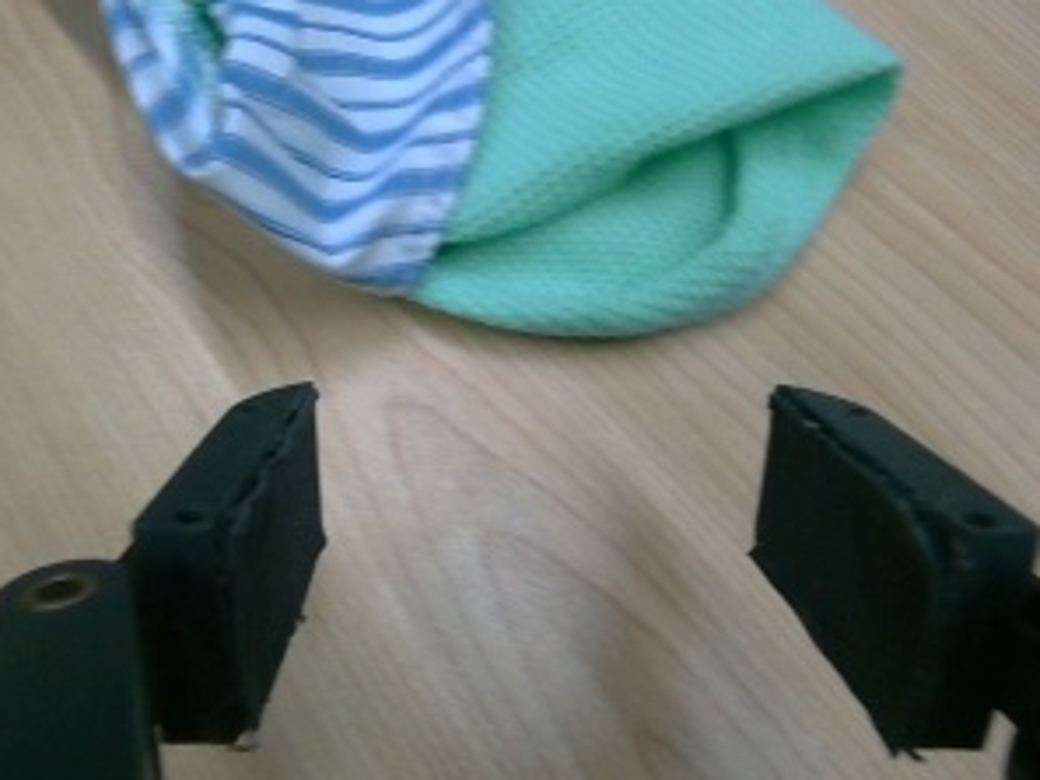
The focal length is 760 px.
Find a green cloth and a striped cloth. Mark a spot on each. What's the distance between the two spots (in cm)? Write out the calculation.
Green cloth: at (691, 92), depth ≈ 14.5 cm
Striped cloth: at (302, 68), depth ≈ 13.1 cm
Offset across the image ≈ 7.1 cm
Depth offset = 14.5 - 13.1 = 1.4 cm
Straight-line distance = √(offset across the image² + depth offset²) = √(7.1² + 1.4²) = 7.2 cm
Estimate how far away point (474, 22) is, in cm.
14.6
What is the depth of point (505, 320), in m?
0.136
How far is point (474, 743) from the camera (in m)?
0.114
